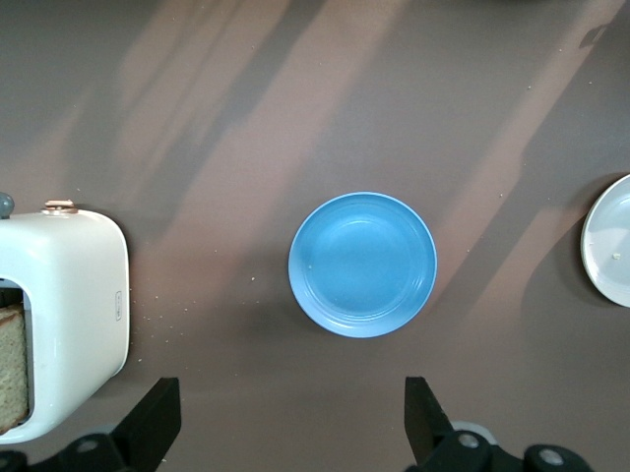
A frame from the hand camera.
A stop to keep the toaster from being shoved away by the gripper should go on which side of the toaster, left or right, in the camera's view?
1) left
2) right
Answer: 1
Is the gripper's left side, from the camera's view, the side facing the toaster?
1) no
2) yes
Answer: 2
